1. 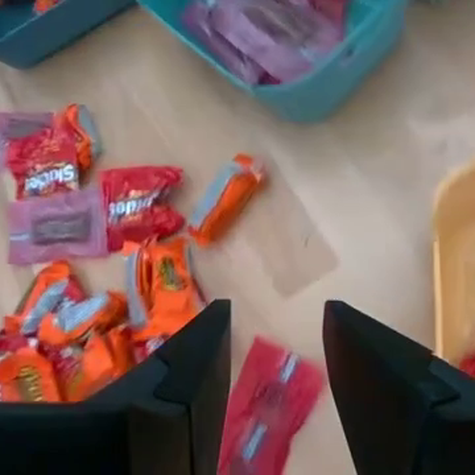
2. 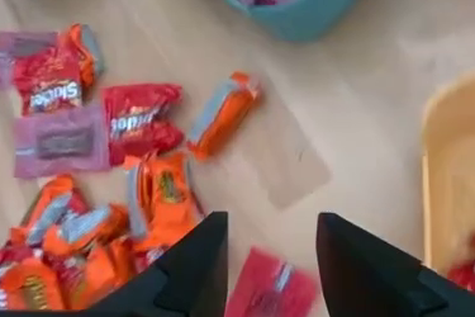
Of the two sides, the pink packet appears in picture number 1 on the left.
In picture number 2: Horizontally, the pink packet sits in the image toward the left.
